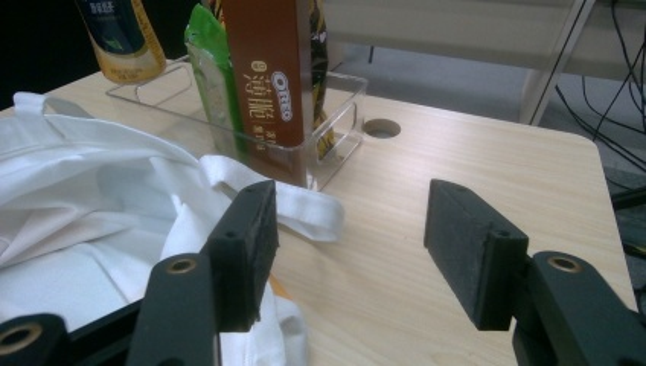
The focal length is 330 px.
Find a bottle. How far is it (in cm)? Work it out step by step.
Position in the image: (128, 51)
Opposite edges: (94, 46), (149, 26)
Span in the image = sqrt((149 - 94)^2 + (46 - 26)^2) = 59 px
Actual span: about 5.6 cm
Depth = focal length * actual span / span in the image = 330 * 5.6 / 59 = 31.3 cm
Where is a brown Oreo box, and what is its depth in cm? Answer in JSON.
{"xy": [267, 25], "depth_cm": 22.9}
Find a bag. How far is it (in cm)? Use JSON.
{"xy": [115, 202], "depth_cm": 30.6}
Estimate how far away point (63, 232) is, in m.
0.283
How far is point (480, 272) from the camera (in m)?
0.073
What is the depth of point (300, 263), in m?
0.280
